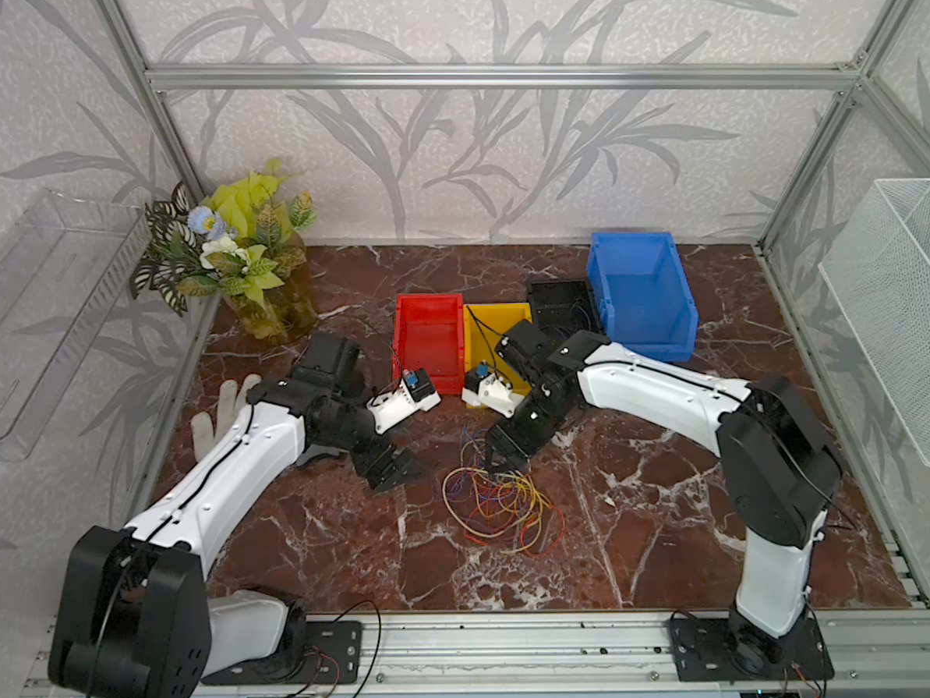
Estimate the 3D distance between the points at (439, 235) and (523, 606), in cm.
74.6
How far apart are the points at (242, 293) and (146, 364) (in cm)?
27.5
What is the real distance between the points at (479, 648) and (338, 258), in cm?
76.4
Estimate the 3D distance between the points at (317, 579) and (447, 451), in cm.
26.1
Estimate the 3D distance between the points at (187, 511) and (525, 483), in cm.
51.9
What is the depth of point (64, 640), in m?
0.415
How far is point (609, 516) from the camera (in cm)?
86.8
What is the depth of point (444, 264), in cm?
120.5
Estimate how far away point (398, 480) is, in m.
0.739
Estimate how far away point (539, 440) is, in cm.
78.4
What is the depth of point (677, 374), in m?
0.579
